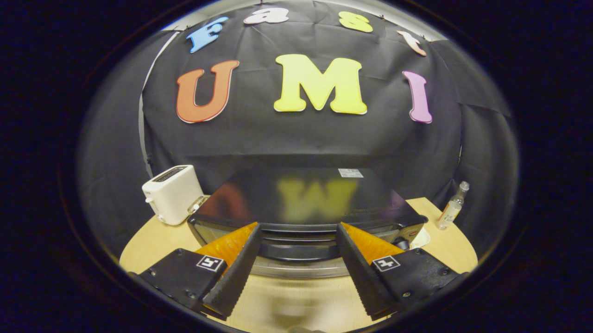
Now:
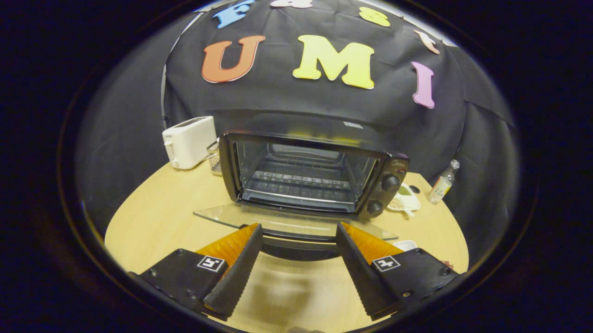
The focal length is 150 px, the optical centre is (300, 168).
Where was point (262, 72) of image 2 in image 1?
[240, 107]
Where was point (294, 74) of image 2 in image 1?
[276, 107]
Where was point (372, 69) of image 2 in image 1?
[362, 88]
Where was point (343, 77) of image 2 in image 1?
[331, 103]
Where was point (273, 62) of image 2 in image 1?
[250, 93]
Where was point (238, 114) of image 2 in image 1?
[220, 160]
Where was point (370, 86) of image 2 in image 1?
[363, 110]
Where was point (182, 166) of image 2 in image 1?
[169, 222]
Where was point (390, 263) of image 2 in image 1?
on the gripper
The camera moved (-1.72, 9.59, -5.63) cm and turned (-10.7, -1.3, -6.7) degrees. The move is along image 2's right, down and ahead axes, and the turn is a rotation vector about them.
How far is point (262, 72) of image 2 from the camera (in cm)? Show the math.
In image 1: (240, 107)
Lens distortion: too large to triangulate
Depth ~ 46.7 cm
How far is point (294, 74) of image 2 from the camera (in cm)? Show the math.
In image 1: (276, 107)
Lens distortion: too large to triangulate
Depth ~ 47.8 cm
